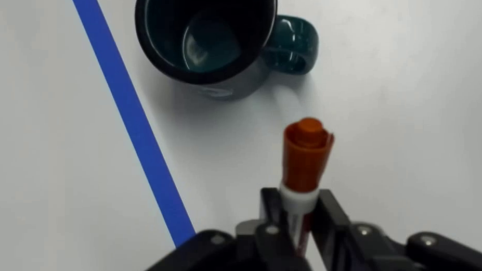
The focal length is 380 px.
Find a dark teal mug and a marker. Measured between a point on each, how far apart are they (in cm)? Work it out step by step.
Dark teal mug: pixel (217, 39), depth ≈ 34.2 cm
Marker: pixel (307, 138), depth ≈ 13.6 cm
Difference across the image ≈ 11.3 cm
Depth difference = 34.2 - 13.6 = 20.6 cm
Straight-line distance = sqrt(difference across the image^2 + depth difference^2) = sqrt(11.3^2 + 20.6^2) = 23.5 cm
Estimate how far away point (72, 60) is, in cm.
38.2
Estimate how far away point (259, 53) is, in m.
0.259
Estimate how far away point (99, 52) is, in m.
0.377
